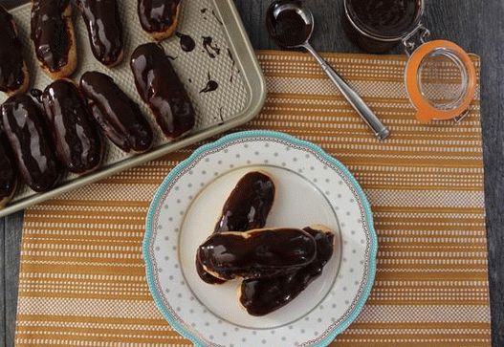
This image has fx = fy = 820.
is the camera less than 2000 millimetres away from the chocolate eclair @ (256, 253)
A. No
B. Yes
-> B
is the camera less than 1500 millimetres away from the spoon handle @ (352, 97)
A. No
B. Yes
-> B
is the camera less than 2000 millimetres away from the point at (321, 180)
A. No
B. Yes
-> B
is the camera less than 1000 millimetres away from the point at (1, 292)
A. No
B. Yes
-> B
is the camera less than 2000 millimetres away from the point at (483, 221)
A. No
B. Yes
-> B
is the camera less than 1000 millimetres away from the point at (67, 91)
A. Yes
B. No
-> A
